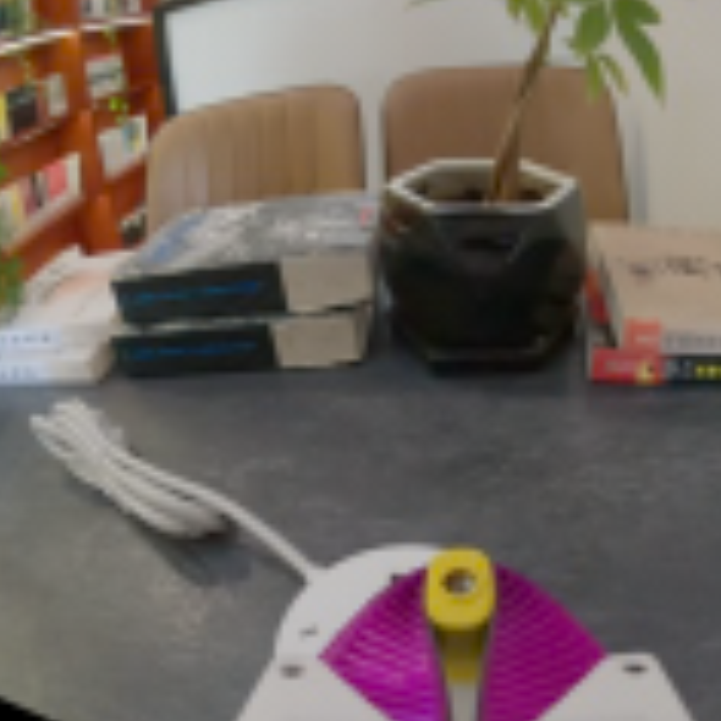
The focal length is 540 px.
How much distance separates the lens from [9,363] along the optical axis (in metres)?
0.45

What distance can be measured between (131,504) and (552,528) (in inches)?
8.72

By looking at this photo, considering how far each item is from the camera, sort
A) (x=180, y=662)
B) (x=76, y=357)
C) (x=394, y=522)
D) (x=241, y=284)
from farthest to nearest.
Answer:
(x=76, y=357), (x=241, y=284), (x=394, y=522), (x=180, y=662)

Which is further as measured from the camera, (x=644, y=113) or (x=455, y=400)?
(x=644, y=113)

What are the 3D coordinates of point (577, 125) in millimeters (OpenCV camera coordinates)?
(355, -405, 793)

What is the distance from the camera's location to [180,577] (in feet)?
0.84

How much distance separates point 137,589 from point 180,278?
21.5 cm

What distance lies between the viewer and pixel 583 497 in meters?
0.26

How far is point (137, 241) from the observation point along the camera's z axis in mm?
2952

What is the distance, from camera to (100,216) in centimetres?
245.5

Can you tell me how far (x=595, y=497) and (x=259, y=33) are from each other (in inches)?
55.88

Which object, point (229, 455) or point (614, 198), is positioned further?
point (614, 198)

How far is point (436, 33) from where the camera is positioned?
3.810ft

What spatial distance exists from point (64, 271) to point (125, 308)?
0.22 m

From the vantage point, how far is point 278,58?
126.3cm

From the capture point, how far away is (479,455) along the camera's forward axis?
0.30 m

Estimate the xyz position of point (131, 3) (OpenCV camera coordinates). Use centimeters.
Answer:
(-152.8, -214.1, 247.9)

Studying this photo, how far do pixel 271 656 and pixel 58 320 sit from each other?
363mm

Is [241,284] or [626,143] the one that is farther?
[626,143]

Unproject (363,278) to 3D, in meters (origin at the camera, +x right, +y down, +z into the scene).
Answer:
(0.001, -0.055, 0.353)

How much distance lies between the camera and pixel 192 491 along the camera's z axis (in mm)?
267

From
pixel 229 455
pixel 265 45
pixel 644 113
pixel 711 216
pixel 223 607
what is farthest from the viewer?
pixel 265 45

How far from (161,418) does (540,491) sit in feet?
0.87
